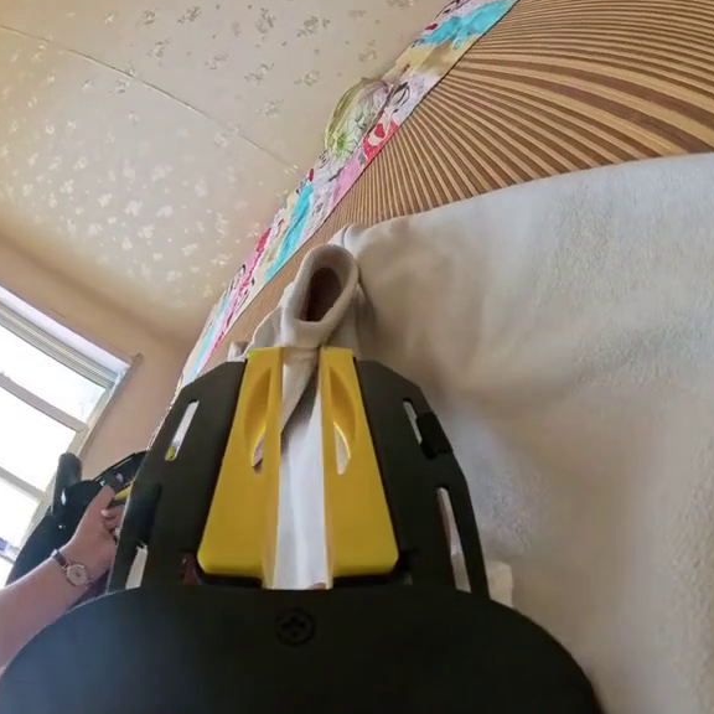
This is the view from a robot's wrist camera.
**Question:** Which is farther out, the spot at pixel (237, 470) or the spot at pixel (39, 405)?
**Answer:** spot at pixel (39, 405)

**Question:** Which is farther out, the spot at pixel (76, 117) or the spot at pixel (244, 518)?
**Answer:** spot at pixel (76, 117)

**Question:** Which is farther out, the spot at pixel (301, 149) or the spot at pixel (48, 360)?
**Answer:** spot at pixel (48, 360)

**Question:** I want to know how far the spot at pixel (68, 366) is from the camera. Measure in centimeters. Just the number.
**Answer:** 161.4

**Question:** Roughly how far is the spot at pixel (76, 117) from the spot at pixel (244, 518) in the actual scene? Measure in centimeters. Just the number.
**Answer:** 185.6

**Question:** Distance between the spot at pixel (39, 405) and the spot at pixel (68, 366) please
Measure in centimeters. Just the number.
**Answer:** 31.9

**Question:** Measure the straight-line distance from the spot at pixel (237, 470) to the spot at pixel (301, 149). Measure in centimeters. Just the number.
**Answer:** 139.1

